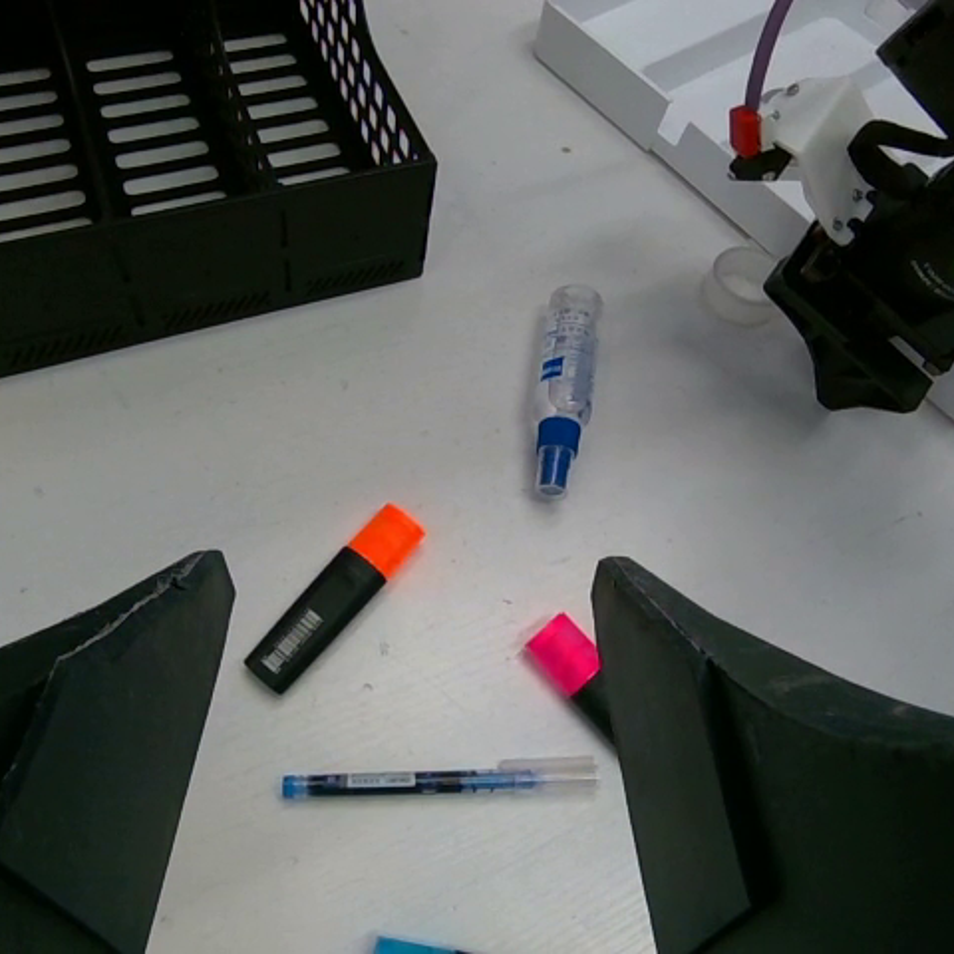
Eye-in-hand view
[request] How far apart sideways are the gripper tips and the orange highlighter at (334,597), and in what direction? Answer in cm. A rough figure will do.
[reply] 4 centimeters left, roughly.
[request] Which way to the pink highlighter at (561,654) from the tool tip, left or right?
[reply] Right.
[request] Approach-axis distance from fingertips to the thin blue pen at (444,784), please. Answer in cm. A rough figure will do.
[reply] Looks like 3 centimeters.
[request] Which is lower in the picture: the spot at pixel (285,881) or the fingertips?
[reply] The spot at pixel (285,881) is lower in the picture.
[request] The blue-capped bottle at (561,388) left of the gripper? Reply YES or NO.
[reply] NO
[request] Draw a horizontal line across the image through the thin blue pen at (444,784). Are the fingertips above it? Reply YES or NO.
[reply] YES.
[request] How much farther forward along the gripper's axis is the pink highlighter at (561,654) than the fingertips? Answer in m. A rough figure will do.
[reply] Around 0.09 meters forward.
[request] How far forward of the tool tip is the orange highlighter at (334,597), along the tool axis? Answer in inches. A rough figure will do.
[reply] Something like 4 inches.
